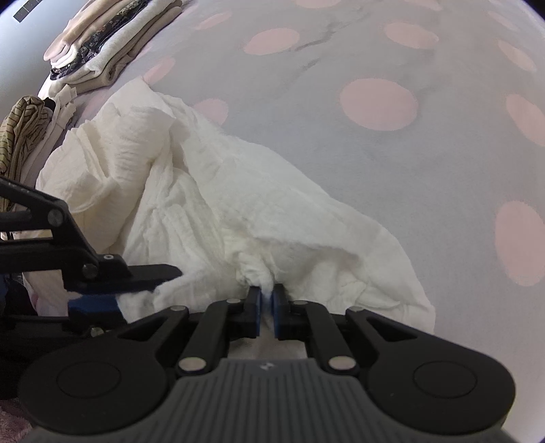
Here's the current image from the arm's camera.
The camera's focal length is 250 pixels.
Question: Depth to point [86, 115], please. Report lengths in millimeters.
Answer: 375mm.

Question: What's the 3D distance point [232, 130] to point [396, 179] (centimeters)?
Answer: 15.9cm.

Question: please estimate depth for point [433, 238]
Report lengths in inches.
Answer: 6.2in.

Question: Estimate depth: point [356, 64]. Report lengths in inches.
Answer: 8.8in.

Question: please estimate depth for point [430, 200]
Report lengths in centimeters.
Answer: 16.5cm.

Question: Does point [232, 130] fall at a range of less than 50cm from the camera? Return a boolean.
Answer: True

